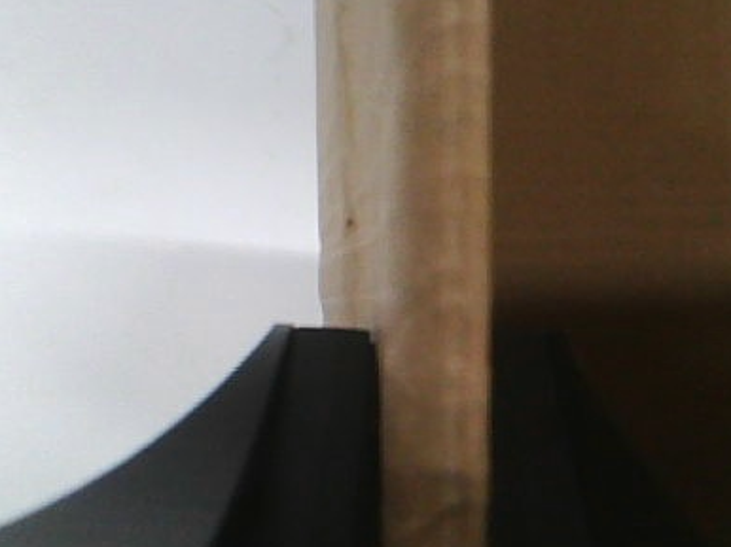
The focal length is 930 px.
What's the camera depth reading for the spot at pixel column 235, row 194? 37.4 cm
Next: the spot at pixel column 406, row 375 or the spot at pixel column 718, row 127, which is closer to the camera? the spot at pixel column 406, row 375
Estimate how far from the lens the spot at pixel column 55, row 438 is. 34.5 cm
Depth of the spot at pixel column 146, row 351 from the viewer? 35.7 cm
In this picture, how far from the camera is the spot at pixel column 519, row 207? 31.7 cm
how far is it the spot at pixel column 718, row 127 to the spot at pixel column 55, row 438 25.8 cm
